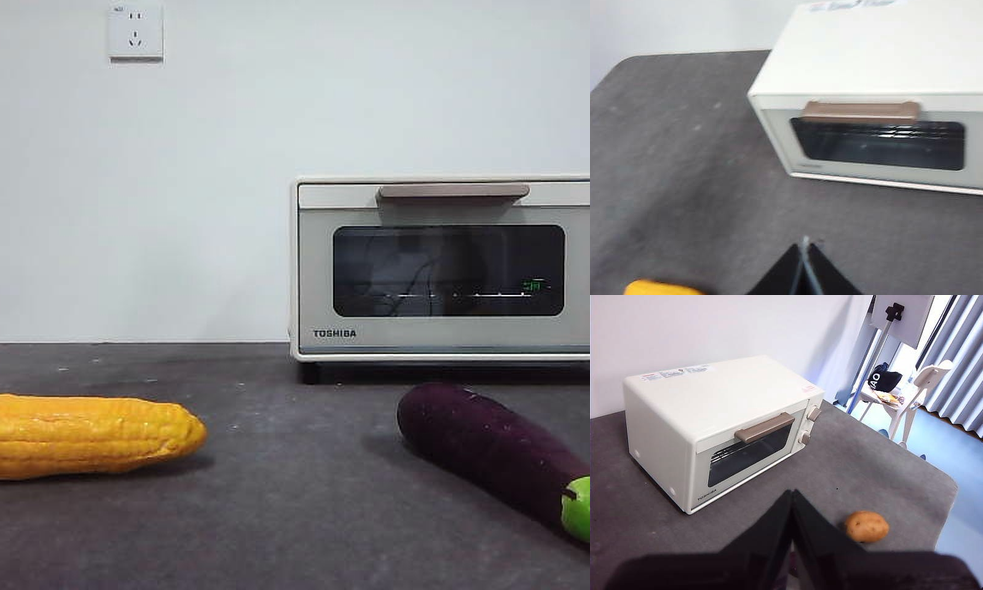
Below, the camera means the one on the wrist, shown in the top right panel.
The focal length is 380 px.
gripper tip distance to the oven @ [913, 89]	32.6cm
